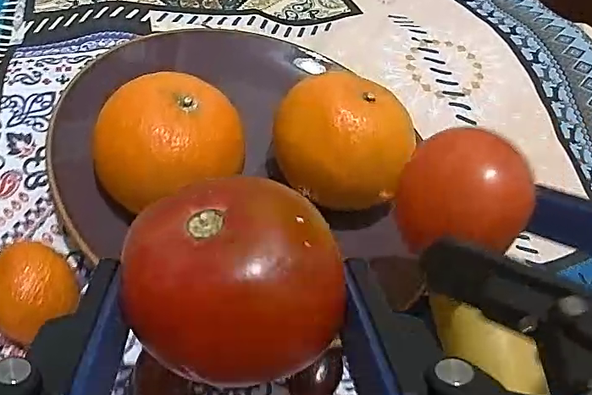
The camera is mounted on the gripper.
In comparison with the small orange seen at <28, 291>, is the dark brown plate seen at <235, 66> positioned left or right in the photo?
right
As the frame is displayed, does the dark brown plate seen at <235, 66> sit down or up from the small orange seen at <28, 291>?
up
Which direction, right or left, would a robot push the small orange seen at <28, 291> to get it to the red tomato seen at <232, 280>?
right
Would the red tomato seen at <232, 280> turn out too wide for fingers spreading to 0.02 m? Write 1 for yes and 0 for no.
1
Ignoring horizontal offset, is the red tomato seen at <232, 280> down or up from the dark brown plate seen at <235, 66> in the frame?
down
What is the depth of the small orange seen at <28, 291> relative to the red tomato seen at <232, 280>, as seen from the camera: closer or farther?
farther
